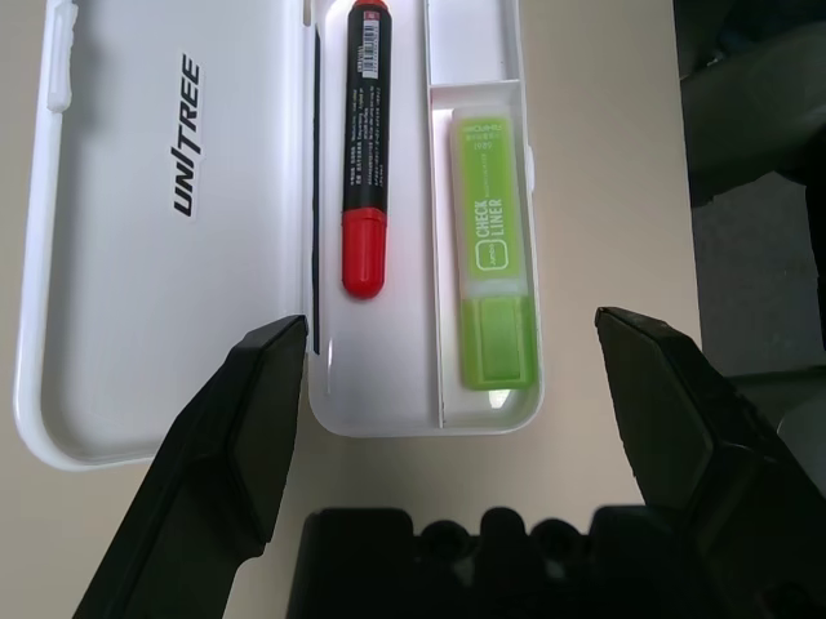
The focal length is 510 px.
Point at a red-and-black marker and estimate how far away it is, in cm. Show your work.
Location: (371, 25)
Edge pixels: (344, 148), (387, 150)
Size in the image = sqrt((387 - 344)^2 + (150 - 148)^2) = 43 px
True size ≈ 1.6 cm
Depth = focal length * true size / size in the image = 510 * 1.6 / 43 = 19.0 cm
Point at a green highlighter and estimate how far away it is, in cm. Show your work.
Location: (497, 319)
Edge pixels: (487, 109), (501, 389)
Size in the image = sqrt((501 - 487)^2 + (389 - 109)^2) = 280 px
True size ≈ 10.9 cm
Depth = focal length * true size / size in the image = 510 * 10.9 / 280 = 19.9 cm
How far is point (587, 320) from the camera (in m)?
0.192
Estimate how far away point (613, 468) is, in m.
0.182
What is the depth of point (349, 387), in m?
0.187
